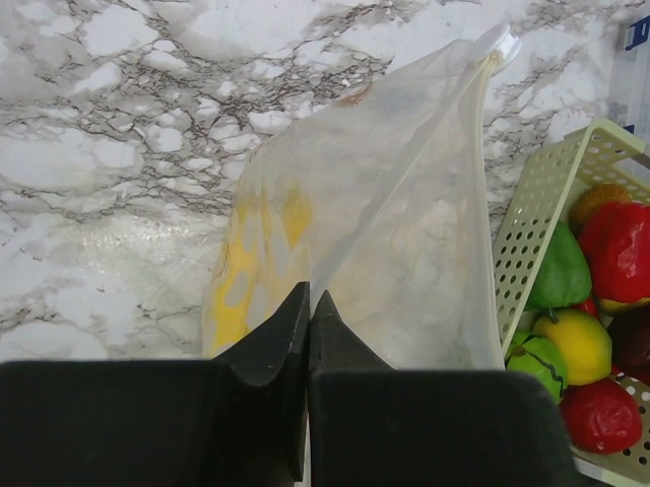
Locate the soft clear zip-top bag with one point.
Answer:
(405,204)

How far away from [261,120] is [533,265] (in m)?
0.270

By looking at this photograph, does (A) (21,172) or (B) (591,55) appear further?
(B) (591,55)

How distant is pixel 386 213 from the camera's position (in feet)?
1.342

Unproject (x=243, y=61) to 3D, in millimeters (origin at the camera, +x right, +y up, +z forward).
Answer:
(-76, 169, 356)

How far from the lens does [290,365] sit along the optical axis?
0.077 m

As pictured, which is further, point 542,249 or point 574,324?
point 574,324

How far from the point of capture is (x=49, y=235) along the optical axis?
321mm

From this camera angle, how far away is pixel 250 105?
1.174 feet

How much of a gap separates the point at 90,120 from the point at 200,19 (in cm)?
12.9

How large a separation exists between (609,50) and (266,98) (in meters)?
0.401

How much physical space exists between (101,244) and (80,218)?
26 millimetres

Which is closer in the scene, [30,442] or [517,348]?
[30,442]

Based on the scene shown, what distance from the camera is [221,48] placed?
0.352m

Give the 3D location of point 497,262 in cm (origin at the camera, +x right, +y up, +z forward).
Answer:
(17.0, -1.4, 39.7)

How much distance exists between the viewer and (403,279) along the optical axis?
413mm

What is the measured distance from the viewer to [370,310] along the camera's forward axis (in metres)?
0.398

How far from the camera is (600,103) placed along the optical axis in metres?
0.449
